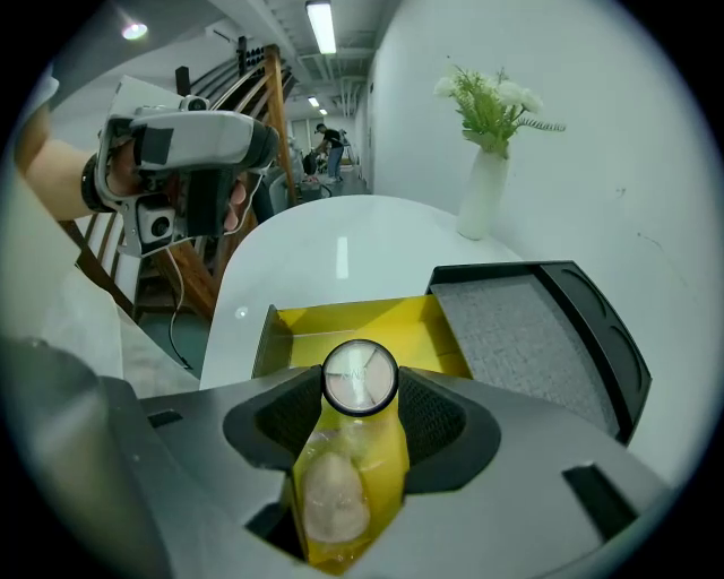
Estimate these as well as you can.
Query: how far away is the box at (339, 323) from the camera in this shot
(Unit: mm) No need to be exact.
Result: 166 mm
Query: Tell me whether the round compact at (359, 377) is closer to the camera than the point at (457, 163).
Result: Yes
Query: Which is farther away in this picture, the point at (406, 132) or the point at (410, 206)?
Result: The point at (406, 132)
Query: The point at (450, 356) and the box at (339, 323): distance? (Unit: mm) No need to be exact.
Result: 116 mm
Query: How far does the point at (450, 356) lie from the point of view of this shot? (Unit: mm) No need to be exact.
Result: 150 mm
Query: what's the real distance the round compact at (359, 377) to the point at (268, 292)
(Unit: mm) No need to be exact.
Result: 184 mm
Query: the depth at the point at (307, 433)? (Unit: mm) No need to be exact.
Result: 87 mm
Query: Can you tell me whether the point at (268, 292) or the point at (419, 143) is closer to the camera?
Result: The point at (268, 292)
